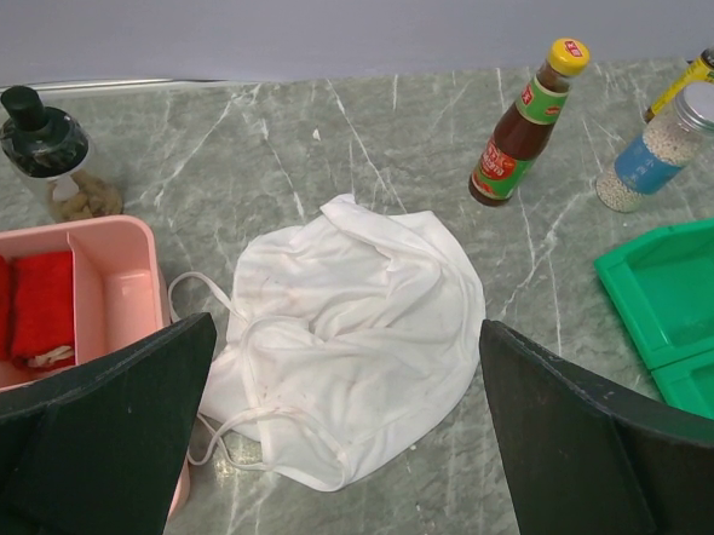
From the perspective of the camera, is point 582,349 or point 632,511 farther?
point 582,349

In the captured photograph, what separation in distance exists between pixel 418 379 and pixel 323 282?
123 millimetres

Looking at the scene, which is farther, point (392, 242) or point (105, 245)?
point (392, 242)

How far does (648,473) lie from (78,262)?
415mm

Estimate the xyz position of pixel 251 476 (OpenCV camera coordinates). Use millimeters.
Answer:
(-86, 170, 383)

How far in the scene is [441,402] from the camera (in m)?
0.422

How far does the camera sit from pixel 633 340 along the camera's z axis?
0.458 m

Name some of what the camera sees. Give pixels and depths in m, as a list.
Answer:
- white cloth (356,293): 0.440 m
- yellow-capped sauce bottle (524,131): 0.441 m
- pink tray (119,237): 0.396 m
- dark-capped jar (46,149): 0.373 m
- silver-lidded jar (657,149): 0.479 m

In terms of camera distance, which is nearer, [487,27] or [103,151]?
[103,151]

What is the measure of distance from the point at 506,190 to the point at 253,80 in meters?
0.334

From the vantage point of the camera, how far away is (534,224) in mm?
536

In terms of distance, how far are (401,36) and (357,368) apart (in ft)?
1.354

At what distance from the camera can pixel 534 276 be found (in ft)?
1.652

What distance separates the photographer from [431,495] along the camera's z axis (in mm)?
392

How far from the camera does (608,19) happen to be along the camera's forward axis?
2.057 feet

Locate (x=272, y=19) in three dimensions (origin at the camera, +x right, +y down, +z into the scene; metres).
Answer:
(-0.094, -0.276, 0.529)

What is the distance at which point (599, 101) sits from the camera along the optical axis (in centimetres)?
64.9

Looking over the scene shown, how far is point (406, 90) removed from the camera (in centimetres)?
60.9
